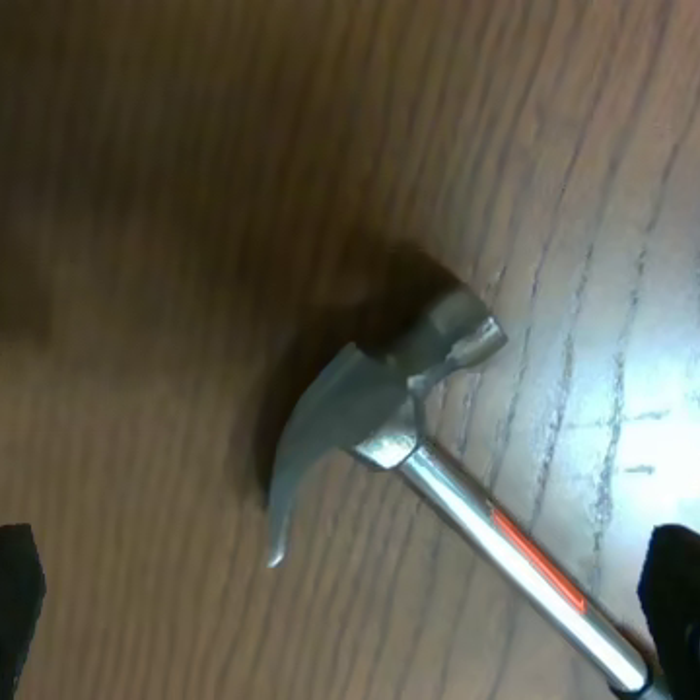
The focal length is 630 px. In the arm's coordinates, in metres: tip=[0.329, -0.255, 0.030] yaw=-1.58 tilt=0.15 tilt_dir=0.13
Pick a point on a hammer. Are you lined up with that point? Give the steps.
Hammer: at (356, 415)
Going straight down, the gripper lands at: (340, 454)
Error right in the picture ~ 0.004 m
Error up in the picture ~ 0.015 m
Picture right, in the arm's axes = (cos(yaw), sin(yaw)) = (cos(-1.58), sin(-1.58)) = (-0.009, -1.000)
Picture up, in the arm's axes = (-sin(yaw), cos(yaw)) = (1.000, -0.009)
Move = error right * picture right + error up * picture up = 0.004 * (-0.009, -1.000) + 0.015 * (1.000, -0.009) = (0.015, -0.004) m
Goal = tip + move = (0.329, -0.255) + (0.015, -0.004) = (0.344, -0.259) m
Distance to move = sqrt(0.015**2 + (-0.004)**2) = 0.016 m
Lined up (within 0.02 m)? 0.016 < 0.02, so yes
